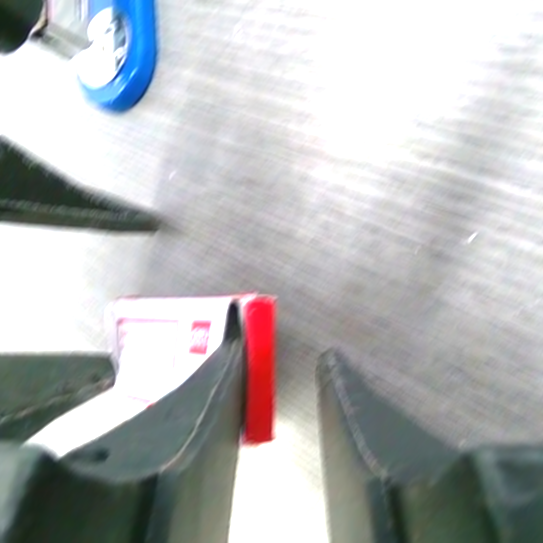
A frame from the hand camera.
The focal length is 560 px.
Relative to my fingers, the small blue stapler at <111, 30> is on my left.
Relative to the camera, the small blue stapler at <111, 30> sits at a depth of 19.9 centimeters.
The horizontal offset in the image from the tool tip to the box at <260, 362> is 0.4 centimeters left.
